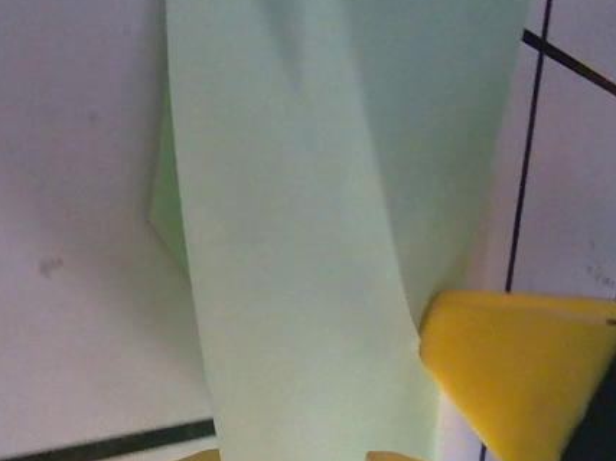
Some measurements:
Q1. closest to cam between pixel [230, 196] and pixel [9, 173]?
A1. pixel [9, 173]

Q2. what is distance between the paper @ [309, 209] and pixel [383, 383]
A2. ~2.0 inches

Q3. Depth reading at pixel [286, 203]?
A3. ~4.5 inches

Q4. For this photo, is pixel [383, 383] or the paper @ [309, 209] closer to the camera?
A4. the paper @ [309, 209]

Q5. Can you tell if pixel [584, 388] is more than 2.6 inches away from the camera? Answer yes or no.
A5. yes

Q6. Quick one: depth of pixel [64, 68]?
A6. ~3.3 inches

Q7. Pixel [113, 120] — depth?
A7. ~3.5 inches

